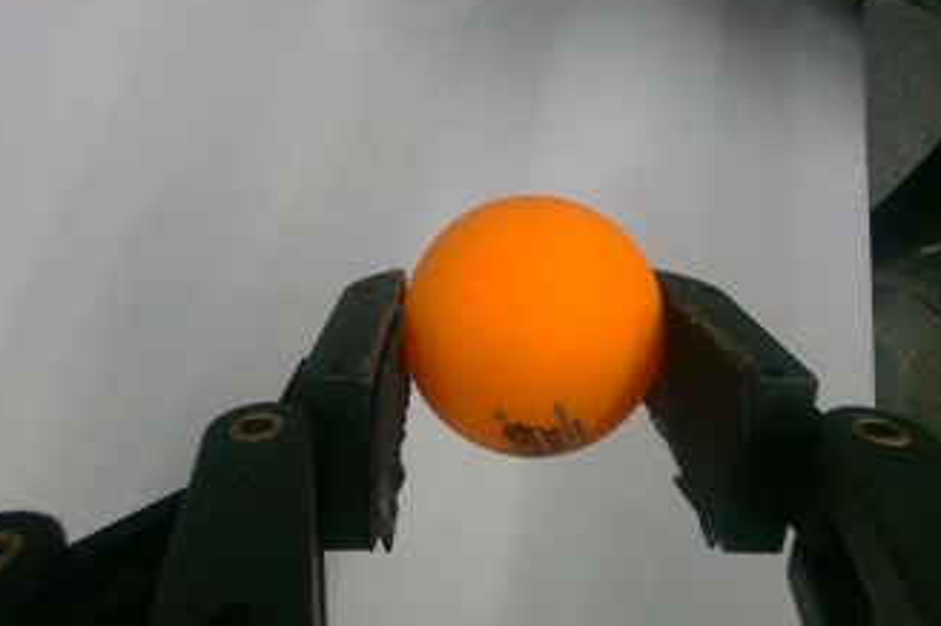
**Question:** What's the distance from my viewpoint to the orange ball?
Options: 71 mm | 130 mm
**Answer:** 71 mm

**Question:** The orange ball less wide than 20 mm?
Options: No | Yes
**Answer:** No

